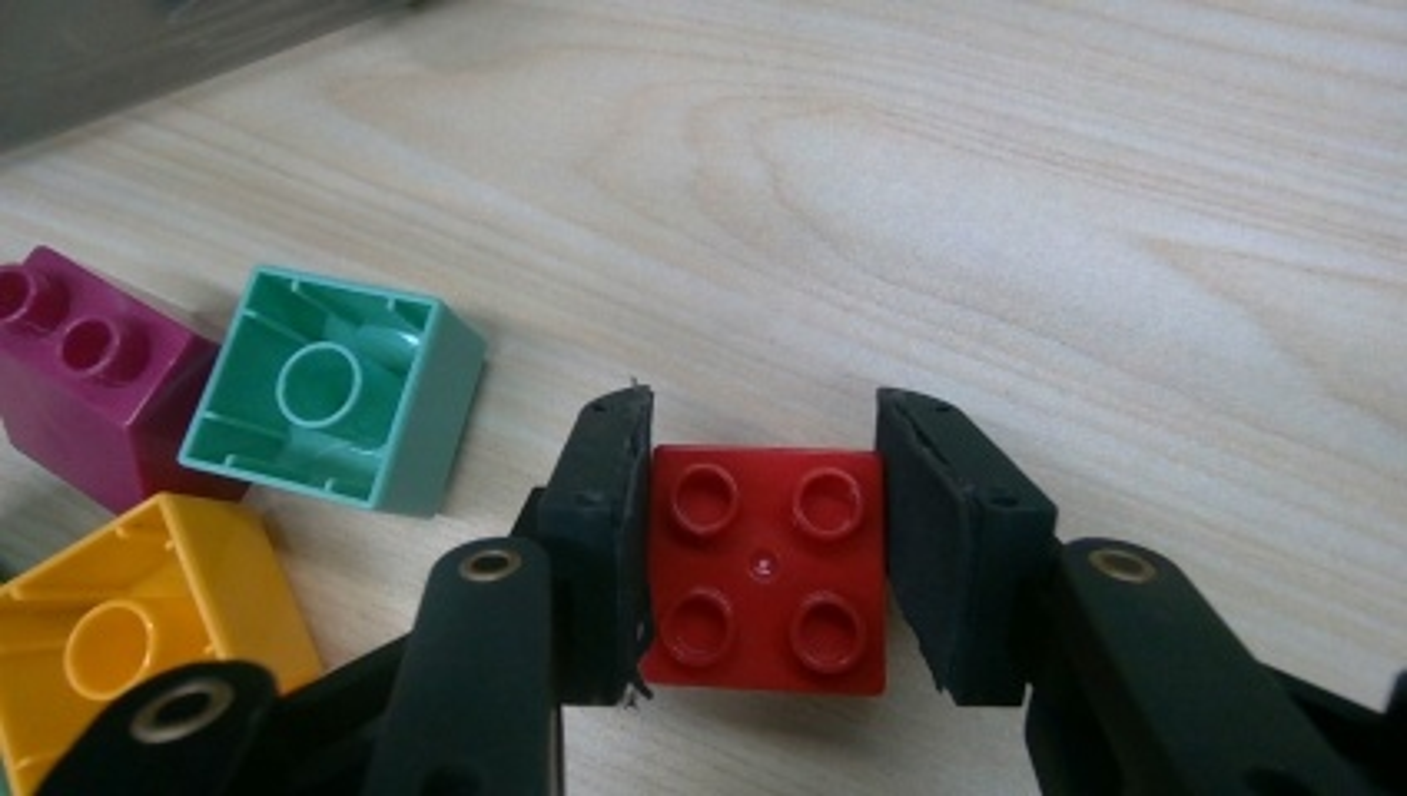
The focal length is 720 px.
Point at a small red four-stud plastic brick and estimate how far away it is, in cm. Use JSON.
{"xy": [764, 515], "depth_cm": 9.0}
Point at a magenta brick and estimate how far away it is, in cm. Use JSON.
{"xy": [104, 366], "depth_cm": 9.6}
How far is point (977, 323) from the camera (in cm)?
12.2
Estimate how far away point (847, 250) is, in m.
0.127
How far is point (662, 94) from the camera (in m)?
0.138
